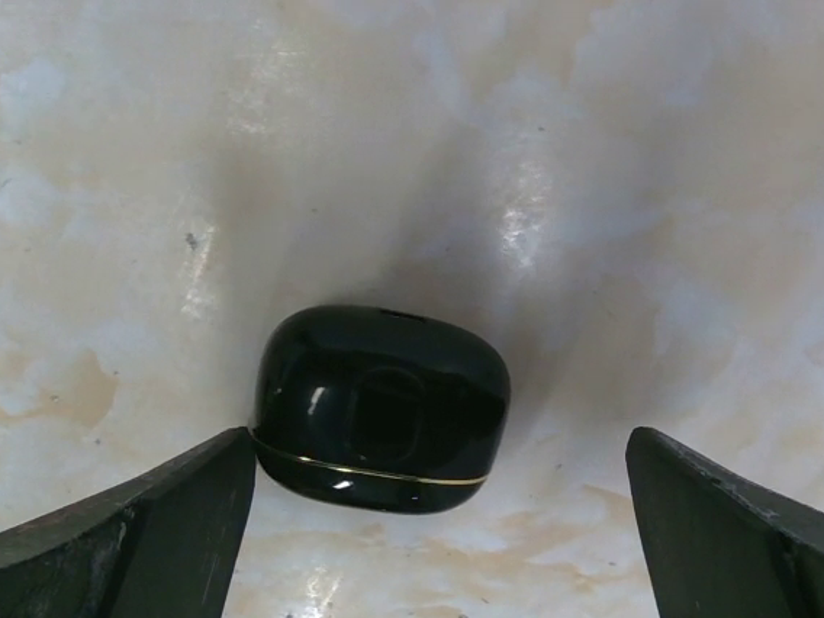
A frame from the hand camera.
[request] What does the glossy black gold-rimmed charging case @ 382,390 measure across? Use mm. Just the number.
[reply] 50
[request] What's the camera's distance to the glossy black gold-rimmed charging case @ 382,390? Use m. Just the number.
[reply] 0.123
